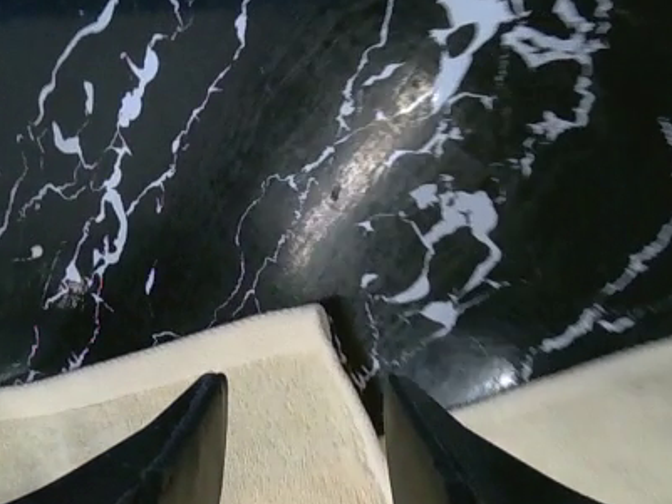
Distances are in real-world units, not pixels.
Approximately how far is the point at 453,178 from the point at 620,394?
0.072m

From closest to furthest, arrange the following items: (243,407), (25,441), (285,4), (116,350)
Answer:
(285,4)
(243,407)
(116,350)
(25,441)

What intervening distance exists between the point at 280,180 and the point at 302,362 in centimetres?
5.8

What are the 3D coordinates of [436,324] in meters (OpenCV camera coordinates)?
(0.029, 0.021, 0.191)

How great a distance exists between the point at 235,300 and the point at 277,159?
0.050 meters

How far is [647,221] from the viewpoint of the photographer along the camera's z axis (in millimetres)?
163

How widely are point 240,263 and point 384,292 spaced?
0.051 meters

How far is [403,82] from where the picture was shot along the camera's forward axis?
0.607 feet

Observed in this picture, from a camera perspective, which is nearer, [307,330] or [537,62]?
[537,62]

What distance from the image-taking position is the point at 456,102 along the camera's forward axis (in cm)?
17.9

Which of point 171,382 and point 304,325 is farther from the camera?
point 171,382

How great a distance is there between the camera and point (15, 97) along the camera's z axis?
0.827 ft

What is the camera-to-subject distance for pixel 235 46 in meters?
0.206

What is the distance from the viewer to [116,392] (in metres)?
0.245

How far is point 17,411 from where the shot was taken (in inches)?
10.69

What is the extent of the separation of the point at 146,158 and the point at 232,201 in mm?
38

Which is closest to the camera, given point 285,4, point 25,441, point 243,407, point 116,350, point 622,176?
point 622,176

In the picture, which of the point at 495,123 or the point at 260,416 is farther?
the point at 260,416

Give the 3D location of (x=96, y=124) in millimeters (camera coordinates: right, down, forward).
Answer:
(-86, -46, 236)

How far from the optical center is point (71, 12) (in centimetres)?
23.3

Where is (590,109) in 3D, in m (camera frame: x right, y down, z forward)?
(0.062, -0.035, 0.166)

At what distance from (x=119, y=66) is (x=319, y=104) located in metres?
0.078

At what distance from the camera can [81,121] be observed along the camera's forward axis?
23.9 cm
